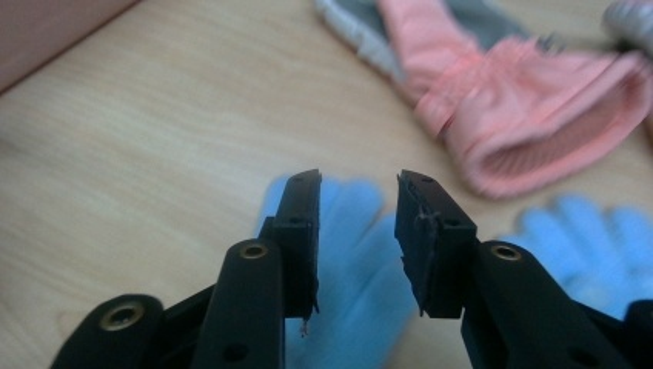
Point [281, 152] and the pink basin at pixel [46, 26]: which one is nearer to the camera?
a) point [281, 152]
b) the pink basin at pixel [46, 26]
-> a)
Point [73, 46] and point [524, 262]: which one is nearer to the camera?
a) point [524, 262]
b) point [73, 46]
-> a)
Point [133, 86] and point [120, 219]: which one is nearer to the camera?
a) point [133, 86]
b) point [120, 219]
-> b)
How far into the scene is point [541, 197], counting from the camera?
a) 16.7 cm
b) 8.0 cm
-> a)
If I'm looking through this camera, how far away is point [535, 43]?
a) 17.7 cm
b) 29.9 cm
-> a)
